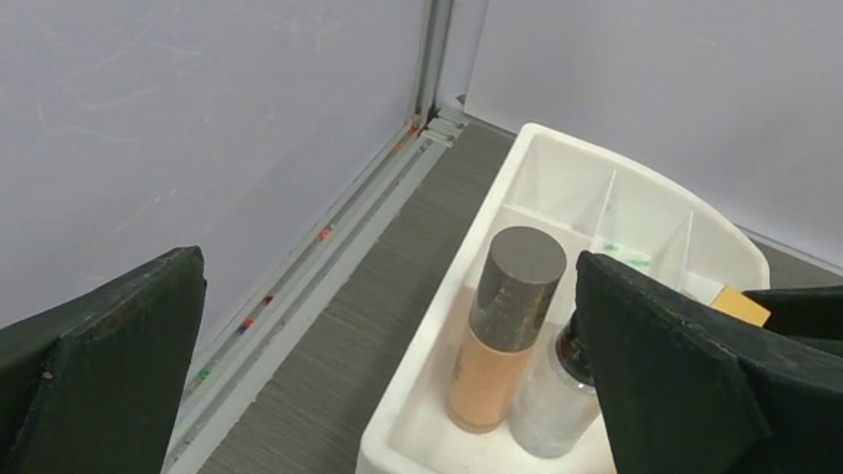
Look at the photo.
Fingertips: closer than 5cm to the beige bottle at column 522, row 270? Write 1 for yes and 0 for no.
0
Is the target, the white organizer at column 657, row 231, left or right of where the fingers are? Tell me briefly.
From what I can see, right.
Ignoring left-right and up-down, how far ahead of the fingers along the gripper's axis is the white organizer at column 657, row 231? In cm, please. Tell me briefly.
Estimated 15.0cm.
